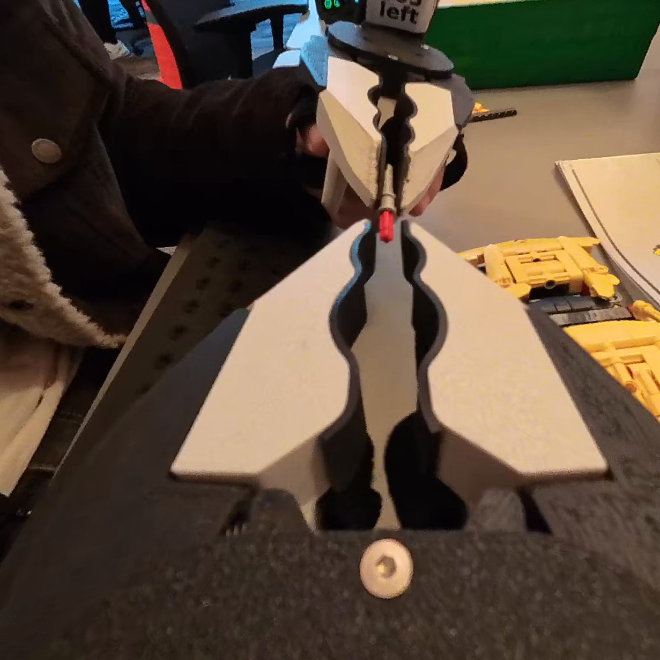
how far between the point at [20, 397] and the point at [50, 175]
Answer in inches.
6 inches

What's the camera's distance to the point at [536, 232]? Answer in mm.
321 millimetres

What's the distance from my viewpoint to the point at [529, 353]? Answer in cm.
8 centimetres

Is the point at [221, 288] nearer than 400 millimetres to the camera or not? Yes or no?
yes

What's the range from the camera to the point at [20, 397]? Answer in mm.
322 millimetres

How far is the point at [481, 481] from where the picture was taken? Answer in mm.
68 millimetres

